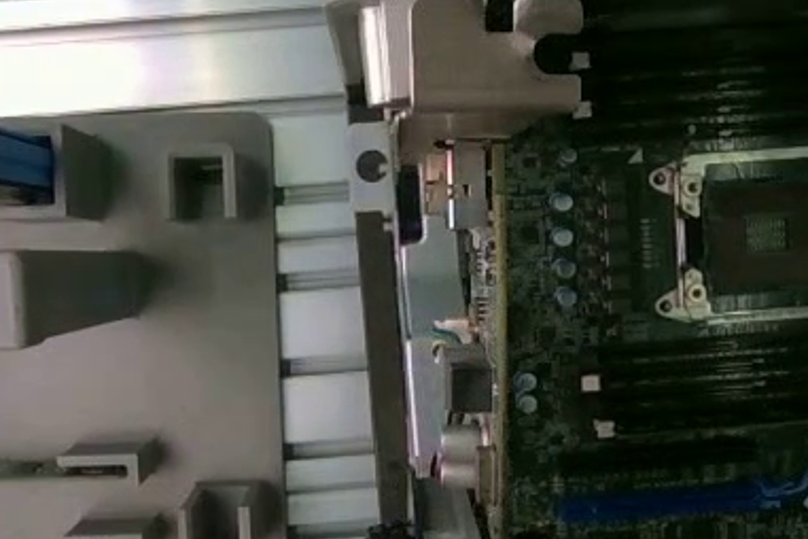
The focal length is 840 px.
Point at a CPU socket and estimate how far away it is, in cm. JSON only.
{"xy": [766, 219], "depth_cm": 36.7}
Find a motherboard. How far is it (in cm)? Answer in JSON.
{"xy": [785, 287], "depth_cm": 37.0}
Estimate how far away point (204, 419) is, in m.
0.386
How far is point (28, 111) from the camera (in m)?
0.378
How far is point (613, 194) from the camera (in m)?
0.362
